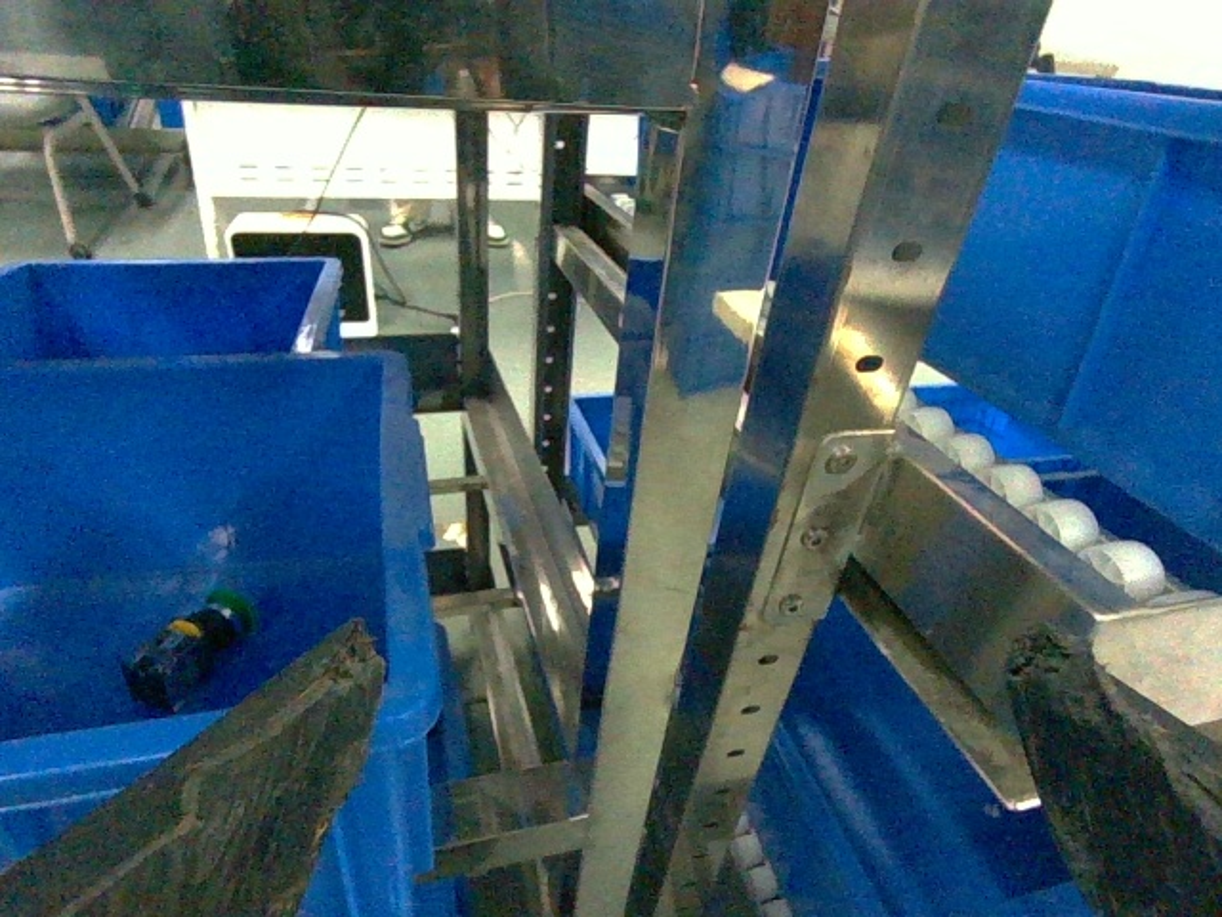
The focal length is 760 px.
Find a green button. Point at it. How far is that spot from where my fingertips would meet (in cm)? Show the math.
Where the fingertips would meet: pixel (689, 646), depth ≈ 10.1 cm
Green button: pixel (188, 652), depth ≈ 47.9 cm
Ahead = object depth − fingertip depth = 47.9 − 10.1 = 37.8 cm
Right of the fingertips ≈ -28.3 cm
Down from the fingertips ≈ 9.0 cm
Distance = √(ahead² + right² + down²) = √(37.8² + (-28.3)² + 9.0²) = 48.1 cm
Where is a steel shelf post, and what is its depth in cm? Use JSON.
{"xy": [764, 480], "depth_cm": 37.0}
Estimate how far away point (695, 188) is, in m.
0.22
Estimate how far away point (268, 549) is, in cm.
60.3
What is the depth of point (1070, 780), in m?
0.09
